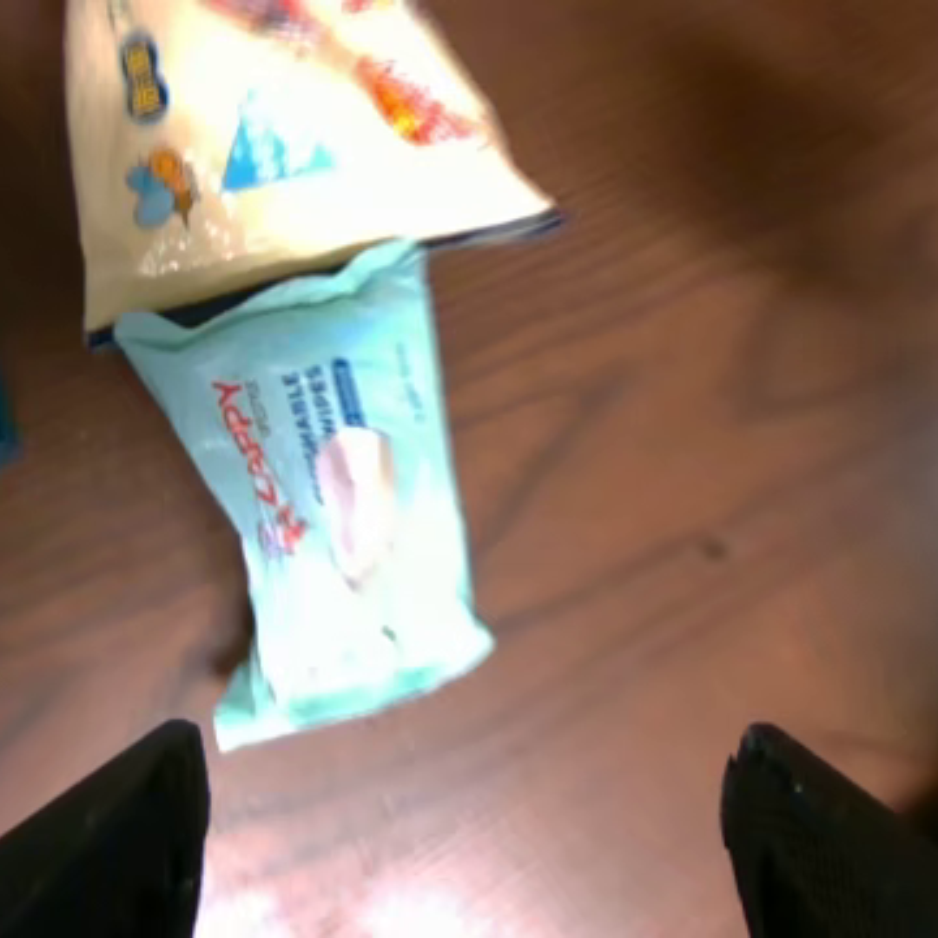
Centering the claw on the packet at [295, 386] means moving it 1.5 inches to the left and 0.1 inches up.
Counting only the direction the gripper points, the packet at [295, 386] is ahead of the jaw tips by 4.7 inches.
